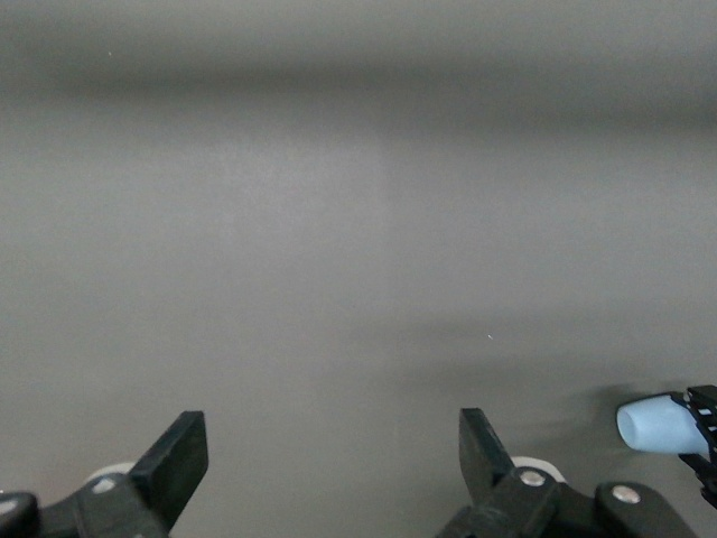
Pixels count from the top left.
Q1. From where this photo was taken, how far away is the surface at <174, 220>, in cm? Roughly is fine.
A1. 58 cm

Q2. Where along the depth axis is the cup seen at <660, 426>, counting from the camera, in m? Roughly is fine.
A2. 0.55 m

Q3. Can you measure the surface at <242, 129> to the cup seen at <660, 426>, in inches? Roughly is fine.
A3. 26 in

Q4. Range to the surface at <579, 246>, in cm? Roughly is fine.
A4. 58 cm

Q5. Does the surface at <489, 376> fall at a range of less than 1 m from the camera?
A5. yes

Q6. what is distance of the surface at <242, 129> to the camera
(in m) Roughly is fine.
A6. 0.57 m

